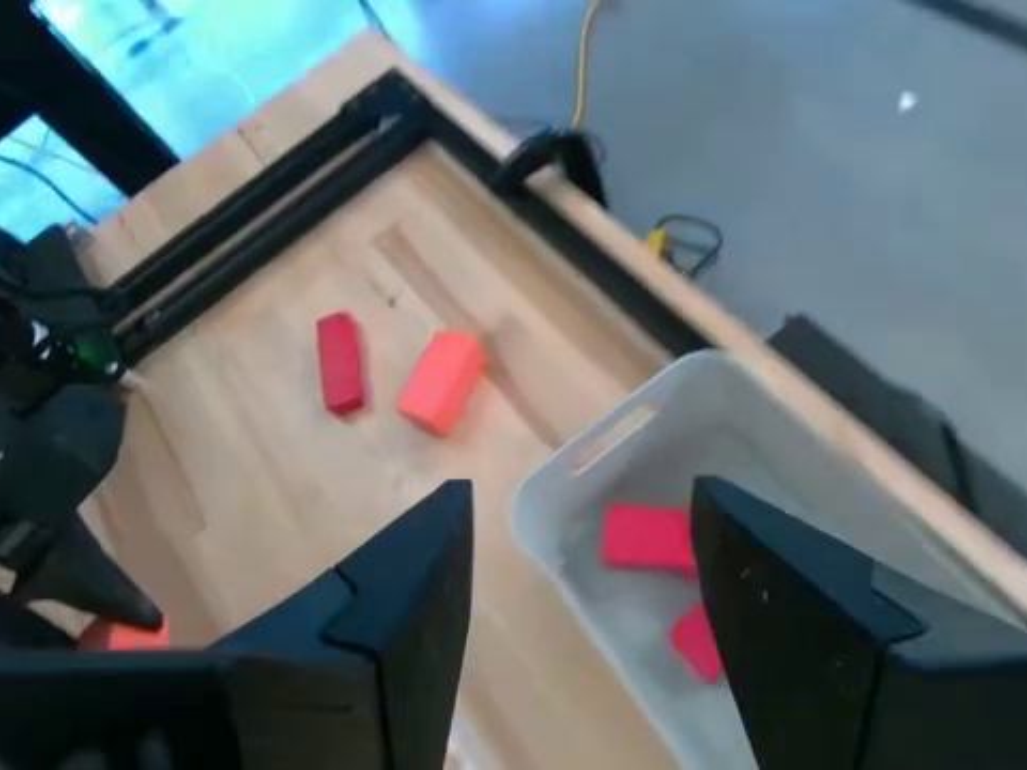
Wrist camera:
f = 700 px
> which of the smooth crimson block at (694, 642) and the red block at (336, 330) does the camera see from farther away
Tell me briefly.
The red block, I'd say.
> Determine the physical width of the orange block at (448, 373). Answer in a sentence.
I'd put it at 38 mm.
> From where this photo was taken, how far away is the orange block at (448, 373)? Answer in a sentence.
That's 442 mm.
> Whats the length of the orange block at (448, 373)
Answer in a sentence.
I'd guess 69 mm.
